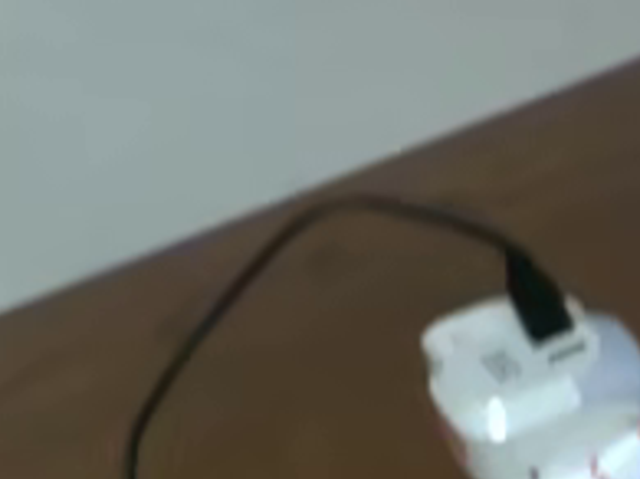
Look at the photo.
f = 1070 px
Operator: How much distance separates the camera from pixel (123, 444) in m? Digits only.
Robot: 0.498
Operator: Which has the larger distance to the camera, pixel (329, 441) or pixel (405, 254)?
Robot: pixel (405, 254)
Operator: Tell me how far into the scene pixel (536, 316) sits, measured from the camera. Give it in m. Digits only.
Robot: 0.391
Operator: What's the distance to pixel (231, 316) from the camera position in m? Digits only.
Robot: 0.565
